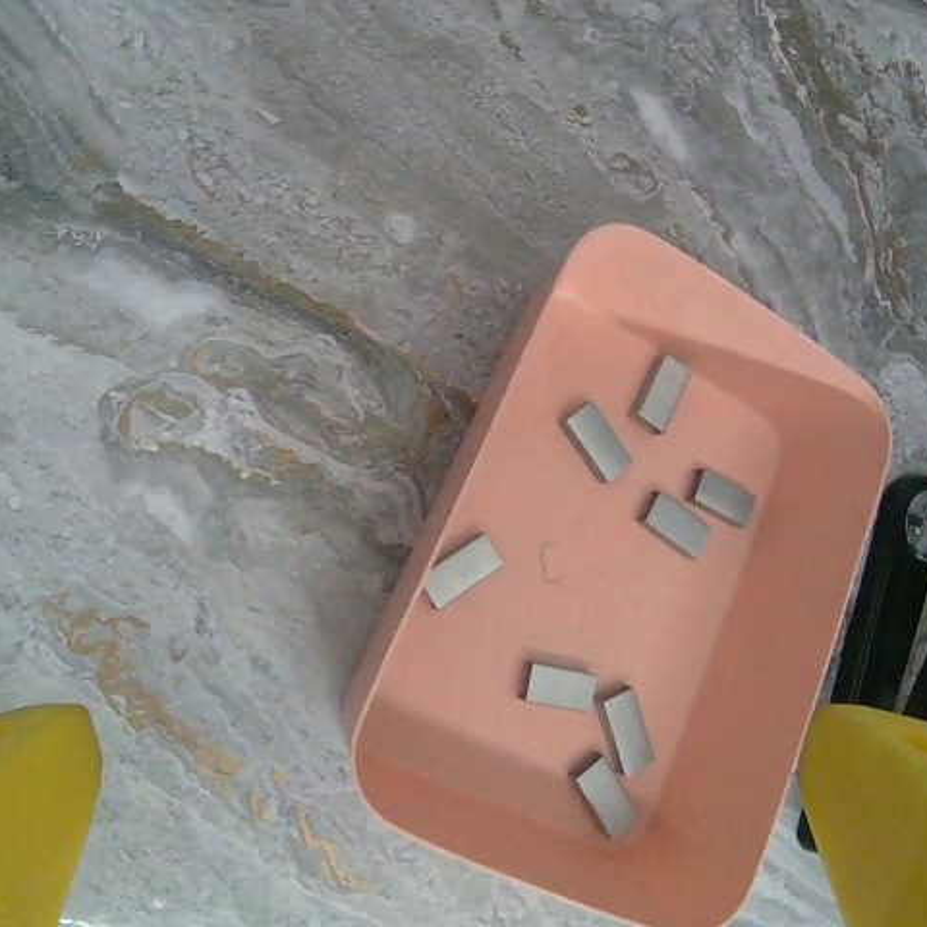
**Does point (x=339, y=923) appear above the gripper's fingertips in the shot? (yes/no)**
No.

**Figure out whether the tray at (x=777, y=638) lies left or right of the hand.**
right

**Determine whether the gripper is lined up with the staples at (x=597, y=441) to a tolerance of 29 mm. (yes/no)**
No.

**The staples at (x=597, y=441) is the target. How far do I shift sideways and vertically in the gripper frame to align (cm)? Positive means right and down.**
5.0, 3.1

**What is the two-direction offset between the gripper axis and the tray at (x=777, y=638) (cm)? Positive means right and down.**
10.9, 8.8

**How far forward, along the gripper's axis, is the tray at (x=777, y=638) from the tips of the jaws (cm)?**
13.3

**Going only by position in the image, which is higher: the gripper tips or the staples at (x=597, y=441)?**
The staples at (x=597, y=441).

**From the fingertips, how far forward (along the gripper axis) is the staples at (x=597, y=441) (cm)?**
16.5

